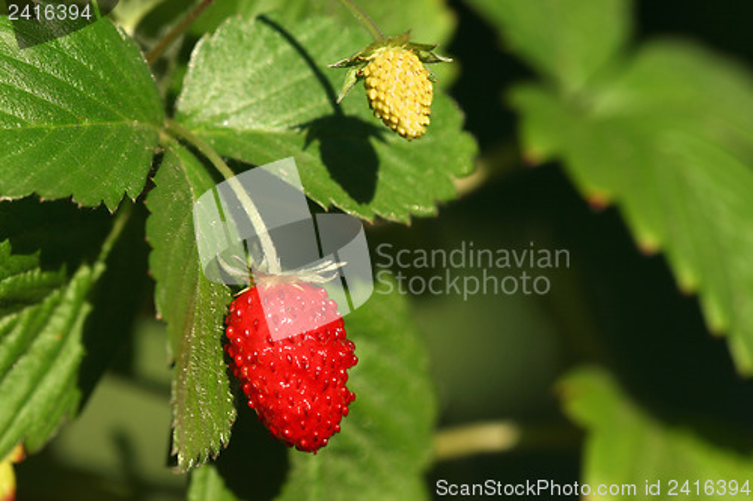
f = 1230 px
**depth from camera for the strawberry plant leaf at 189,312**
10.7 centimeters

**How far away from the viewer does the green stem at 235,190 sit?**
11.2 centimeters

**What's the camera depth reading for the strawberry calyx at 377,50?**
11.5 centimeters

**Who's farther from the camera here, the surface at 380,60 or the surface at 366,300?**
the surface at 366,300

